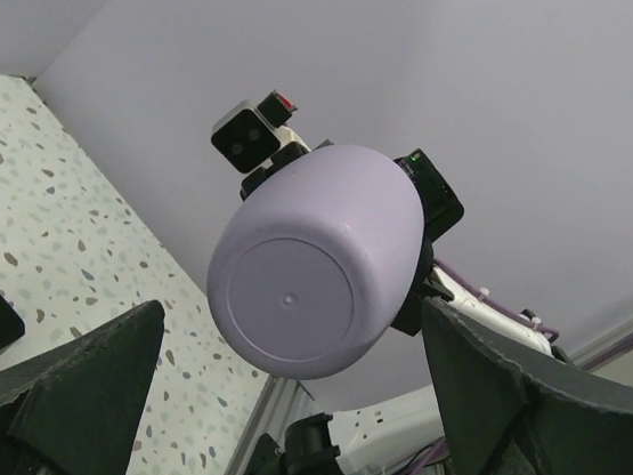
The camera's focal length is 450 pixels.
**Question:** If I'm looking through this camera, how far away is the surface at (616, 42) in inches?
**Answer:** 26.8 inches.

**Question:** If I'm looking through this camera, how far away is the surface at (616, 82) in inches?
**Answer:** 27.3 inches.

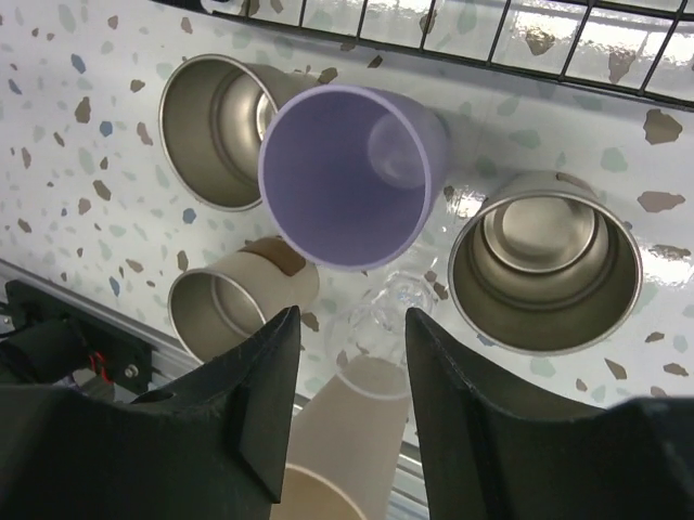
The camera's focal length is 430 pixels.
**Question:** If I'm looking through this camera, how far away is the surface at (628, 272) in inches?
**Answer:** 7.1 inches.

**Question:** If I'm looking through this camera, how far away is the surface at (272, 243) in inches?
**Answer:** 12.2 inches.

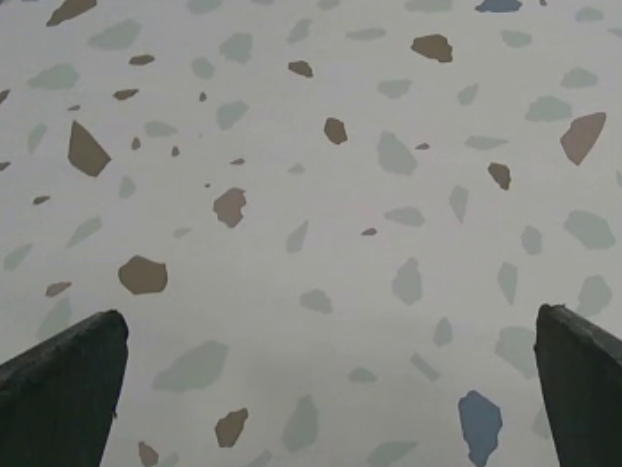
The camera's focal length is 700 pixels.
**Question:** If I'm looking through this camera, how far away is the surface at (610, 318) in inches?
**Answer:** 8.3 inches.

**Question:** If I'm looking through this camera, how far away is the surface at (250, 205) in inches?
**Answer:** 10.1 inches.

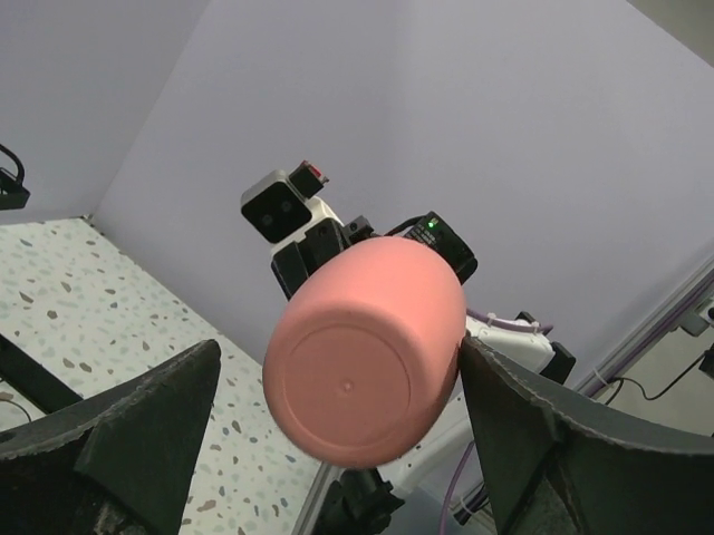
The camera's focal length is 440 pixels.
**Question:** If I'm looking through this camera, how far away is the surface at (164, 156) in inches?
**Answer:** 36.5 inches.

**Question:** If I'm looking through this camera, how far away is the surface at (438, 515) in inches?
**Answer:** 34.7 inches.

